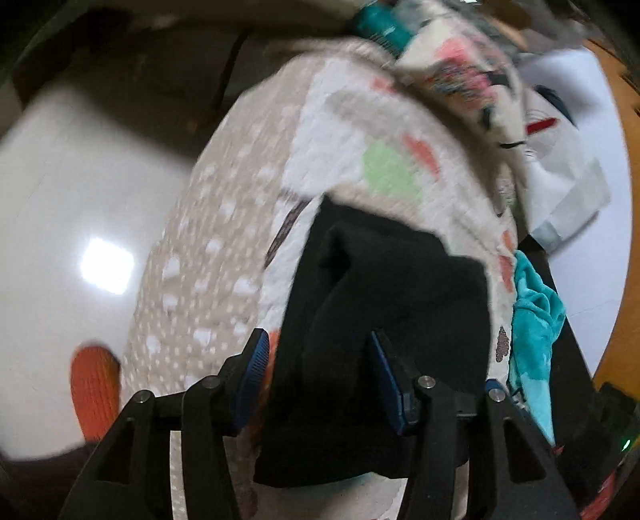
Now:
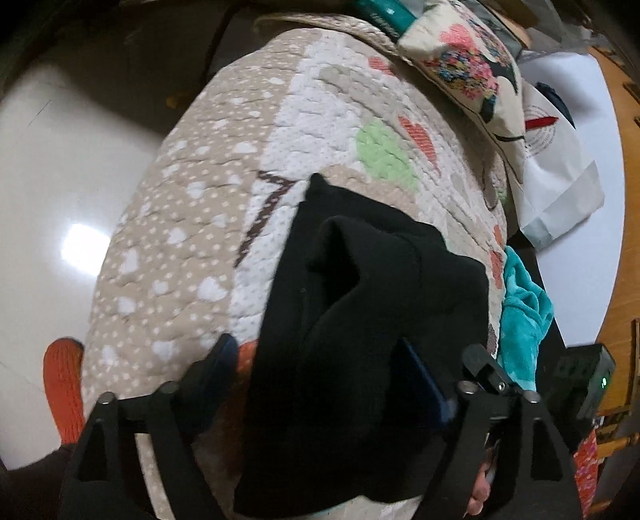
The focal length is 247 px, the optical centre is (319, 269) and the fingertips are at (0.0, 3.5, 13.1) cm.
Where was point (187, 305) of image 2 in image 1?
[224, 300]
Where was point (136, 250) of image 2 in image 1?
[178, 256]
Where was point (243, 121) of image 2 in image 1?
[263, 149]
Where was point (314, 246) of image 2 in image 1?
[323, 250]
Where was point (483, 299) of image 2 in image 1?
[480, 297]
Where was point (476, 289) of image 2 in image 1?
[471, 287]
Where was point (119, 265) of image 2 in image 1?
[163, 268]
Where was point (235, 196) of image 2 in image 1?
[261, 212]
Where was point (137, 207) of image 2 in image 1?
[175, 222]
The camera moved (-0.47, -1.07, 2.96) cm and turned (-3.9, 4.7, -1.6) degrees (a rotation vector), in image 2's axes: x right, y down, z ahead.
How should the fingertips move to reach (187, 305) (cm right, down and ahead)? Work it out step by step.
In image 1: (224, 300)
Lens distortion: too large to triangulate
Estimated depth: about 11.1 cm
Right of the camera: about -6.6 cm
Down from the camera: about 1.8 cm
Offset = (right, down, depth) - fingertips = (-6.6, 1.8, 11.1) - (0.0, 3.5, 13.1) = (-6.6, -1.7, -2.0) cm
If I closed now, would that point be between the fingertips? no
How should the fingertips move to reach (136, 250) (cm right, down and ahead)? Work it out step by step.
In image 1: (178, 256)
Lens distortion: too large to triangulate
Estimated depth: about 11.5 cm
Right of the camera: about -10.7 cm
Down from the camera: about -1.1 cm
Offset = (right, down, depth) - fingertips = (-10.7, -1.1, 11.5) - (0.0, 3.5, 13.1) = (-10.7, -4.6, -1.6) cm
If I closed now, would that point be between the fingertips? no
